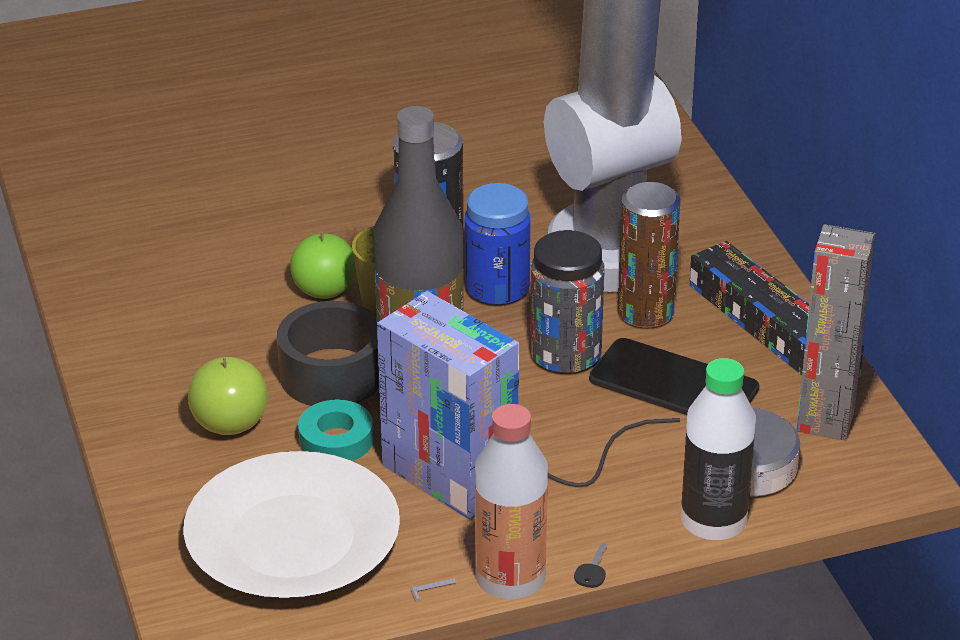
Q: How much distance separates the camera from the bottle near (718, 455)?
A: Estimated at 1.94 m.
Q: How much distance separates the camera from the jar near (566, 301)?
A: Estimated at 2.12 m.
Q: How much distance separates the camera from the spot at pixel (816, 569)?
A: Estimated at 2.92 m.
